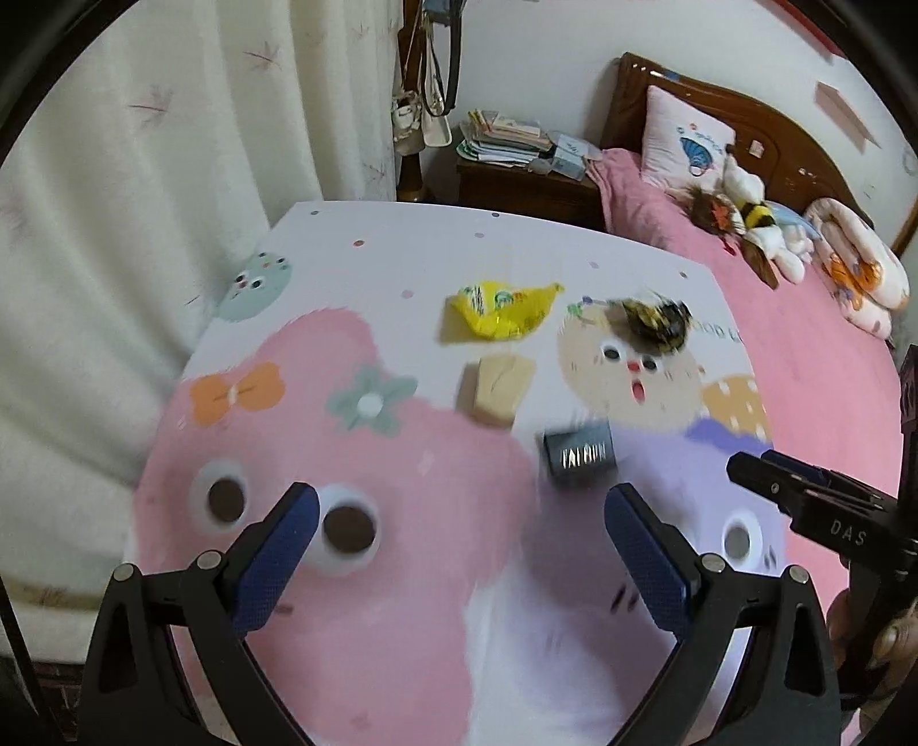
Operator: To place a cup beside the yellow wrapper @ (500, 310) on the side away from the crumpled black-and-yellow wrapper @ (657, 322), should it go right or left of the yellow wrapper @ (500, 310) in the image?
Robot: left
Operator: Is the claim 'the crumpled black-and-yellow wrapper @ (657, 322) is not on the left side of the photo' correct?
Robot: yes
